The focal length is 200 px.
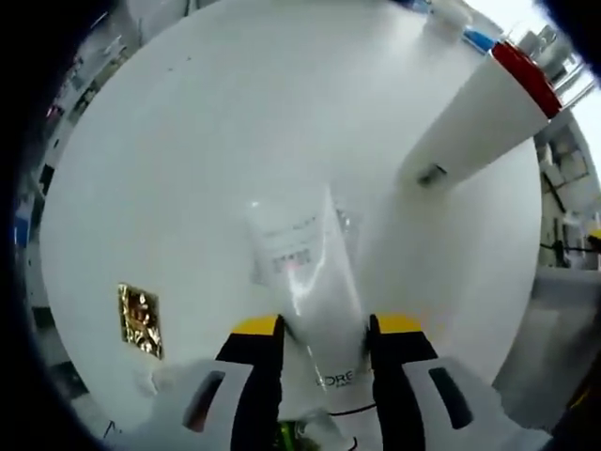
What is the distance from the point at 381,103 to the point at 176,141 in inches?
8.32

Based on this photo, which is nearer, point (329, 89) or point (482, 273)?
point (482, 273)

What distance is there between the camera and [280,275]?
11.9 cm

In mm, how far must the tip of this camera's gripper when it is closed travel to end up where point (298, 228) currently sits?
53

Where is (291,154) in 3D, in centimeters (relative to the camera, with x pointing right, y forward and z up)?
(-2.2, 14.8, 6.1)

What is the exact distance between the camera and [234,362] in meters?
0.064

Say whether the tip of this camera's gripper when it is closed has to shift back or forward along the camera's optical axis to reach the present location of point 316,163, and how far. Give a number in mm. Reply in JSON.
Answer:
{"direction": "forward", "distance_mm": 23}

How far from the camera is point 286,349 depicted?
123 millimetres

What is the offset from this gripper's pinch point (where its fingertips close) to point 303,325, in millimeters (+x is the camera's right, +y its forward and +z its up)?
(-7, -16, -5)

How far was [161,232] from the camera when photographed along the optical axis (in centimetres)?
13.2

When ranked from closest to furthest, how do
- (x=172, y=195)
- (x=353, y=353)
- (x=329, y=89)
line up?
(x=353, y=353), (x=172, y=195), (x=329, y=89)

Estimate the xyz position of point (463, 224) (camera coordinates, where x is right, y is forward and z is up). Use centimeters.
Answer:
(13.0, 14.7, 0.7)

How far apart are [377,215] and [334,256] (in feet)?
0.161

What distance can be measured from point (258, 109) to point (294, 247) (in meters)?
0.135

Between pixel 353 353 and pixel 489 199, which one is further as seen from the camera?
pixel 489 199

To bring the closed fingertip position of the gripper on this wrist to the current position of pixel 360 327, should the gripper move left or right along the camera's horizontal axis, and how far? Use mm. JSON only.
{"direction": "right", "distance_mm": 26}

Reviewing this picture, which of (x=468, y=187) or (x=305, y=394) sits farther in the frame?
(x=468, y=187)

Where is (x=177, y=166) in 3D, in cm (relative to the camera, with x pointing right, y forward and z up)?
(-13.2, 14.2, 6.0)

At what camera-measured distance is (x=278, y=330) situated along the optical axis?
0.089 m

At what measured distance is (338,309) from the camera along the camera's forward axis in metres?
0.111

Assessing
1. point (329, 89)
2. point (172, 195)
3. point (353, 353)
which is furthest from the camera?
point (329, 89)

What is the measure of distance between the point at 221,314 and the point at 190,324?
0.033 m

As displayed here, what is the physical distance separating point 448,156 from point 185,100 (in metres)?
0.268

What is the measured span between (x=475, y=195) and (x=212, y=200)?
0.241 metres

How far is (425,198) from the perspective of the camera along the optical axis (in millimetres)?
148

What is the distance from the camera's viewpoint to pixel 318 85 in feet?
0.538

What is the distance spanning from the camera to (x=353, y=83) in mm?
168
